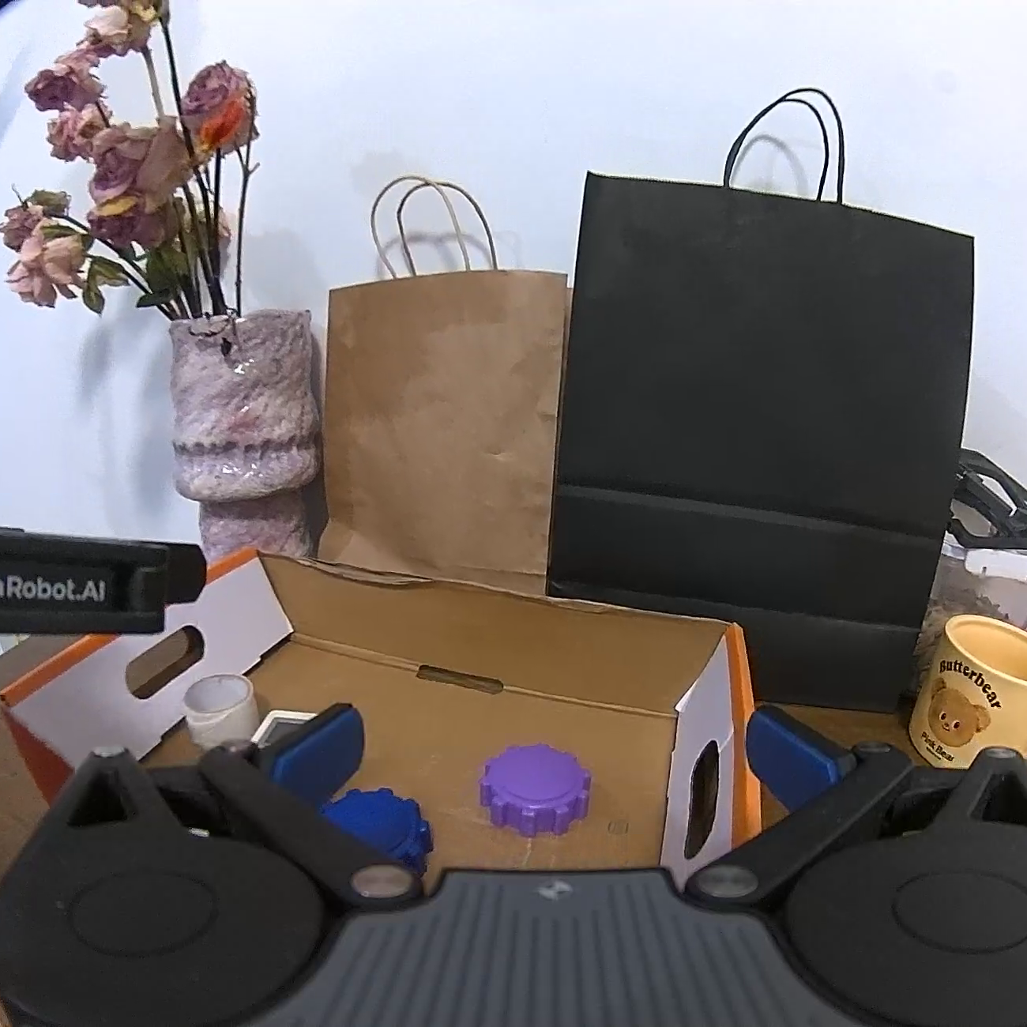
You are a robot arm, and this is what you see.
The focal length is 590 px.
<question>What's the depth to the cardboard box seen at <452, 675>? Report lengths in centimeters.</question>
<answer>37.7 centimeters</answer>
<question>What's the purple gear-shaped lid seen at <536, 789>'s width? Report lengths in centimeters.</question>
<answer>5.2 centimeters</answer>
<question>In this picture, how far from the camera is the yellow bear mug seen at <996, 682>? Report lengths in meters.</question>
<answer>0.261 meters</answer>
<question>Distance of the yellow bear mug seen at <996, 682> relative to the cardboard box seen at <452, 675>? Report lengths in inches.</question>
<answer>13.3 inches</answer>
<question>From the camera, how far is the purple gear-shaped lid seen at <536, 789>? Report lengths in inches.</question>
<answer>10.3 inches</answer>
